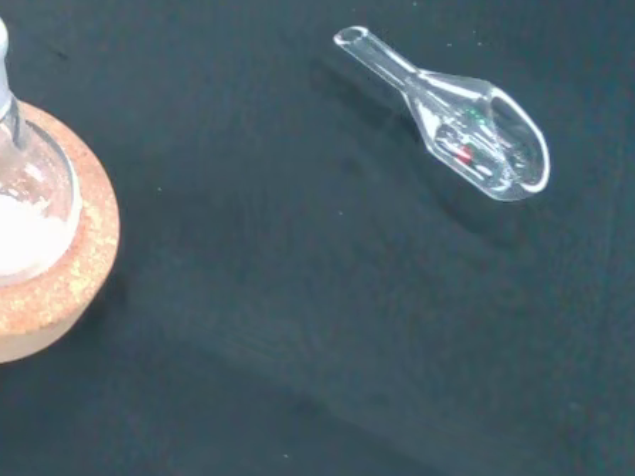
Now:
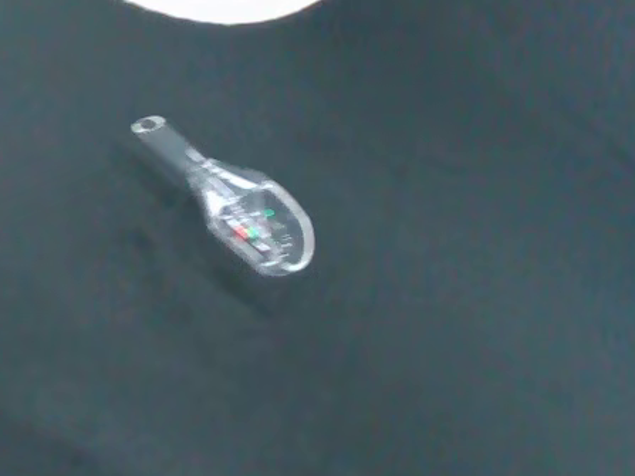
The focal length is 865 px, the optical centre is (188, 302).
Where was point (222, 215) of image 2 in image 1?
[440, 135]
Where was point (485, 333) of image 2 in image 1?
out of view
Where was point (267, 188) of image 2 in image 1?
[495, 97]
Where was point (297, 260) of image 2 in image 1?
[534, 181]
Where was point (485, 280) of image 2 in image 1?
out of view
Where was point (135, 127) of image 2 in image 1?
[337, 38]
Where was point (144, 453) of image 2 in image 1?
[377, 403]
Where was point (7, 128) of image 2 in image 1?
[199, 51]
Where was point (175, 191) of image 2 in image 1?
[384, 110]
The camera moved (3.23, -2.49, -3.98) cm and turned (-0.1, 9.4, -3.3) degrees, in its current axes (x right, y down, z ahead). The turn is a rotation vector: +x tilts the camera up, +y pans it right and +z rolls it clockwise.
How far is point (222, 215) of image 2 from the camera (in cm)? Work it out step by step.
In image 1: (440, 135)
Lens distortion: small
Corrected for the turn = (440, 135) rotated by (0.1, -9.4, 3.3) degrees = (301, 149)
Shift in x = 301 - 222 = 79 px
Pixels from centre = 301 - 188 = 113 px
Depth = (focal length * move right - pixels from centre * move ahead) / shift = (865 * 3.23 - 113 * (-3.98)) / 79 = (2793.95 - (-449.74)) / 79 = 3243.69 / 79 = 41.1 cm
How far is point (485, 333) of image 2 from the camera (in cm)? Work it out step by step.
In image 1: out of view, so can't triangulate
Depth by eye ~ 50.7 cm
